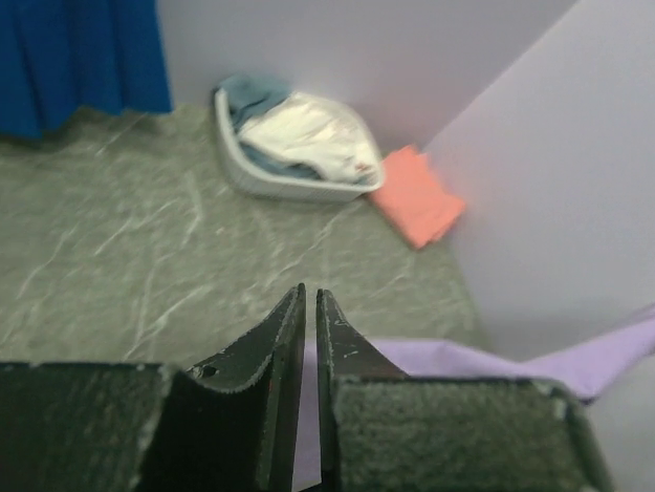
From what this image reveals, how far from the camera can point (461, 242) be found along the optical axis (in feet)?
3.430

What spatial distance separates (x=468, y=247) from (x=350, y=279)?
1.268 feet

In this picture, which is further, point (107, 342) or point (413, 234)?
point (413, 234)

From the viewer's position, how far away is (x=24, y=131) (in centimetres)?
52.6

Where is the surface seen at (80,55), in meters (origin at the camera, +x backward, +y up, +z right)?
(-0.529, 0.248, -0.322)

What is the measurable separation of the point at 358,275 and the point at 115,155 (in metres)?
0.483

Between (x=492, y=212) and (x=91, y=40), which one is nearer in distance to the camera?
(x=91, y=40)

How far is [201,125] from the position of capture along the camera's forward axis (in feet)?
2.615

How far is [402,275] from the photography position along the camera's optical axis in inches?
35.21

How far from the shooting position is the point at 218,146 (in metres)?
0.792

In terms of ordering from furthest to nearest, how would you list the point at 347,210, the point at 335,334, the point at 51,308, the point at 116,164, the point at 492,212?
the point at 492,212
the point at 347,210
the point at 116,164
the point at 51,308
the point at 335,334

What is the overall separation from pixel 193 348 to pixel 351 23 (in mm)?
631

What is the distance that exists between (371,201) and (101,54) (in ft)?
1.981

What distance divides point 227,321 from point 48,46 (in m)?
0.422

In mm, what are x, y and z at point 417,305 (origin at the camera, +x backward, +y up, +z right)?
(-873, -127, 192)

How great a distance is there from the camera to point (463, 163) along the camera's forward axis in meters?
1.053

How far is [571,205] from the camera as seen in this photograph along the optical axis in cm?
83.8

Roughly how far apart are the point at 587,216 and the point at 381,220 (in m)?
0.417

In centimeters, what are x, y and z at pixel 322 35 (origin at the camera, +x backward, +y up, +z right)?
(-76.2, 39.3, -1.0)

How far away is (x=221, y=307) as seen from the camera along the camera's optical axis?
24.85 inches

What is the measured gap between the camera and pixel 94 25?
19.74 inches

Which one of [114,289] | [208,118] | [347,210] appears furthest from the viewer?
[347,210]

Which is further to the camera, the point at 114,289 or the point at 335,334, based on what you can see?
the point at 114,289
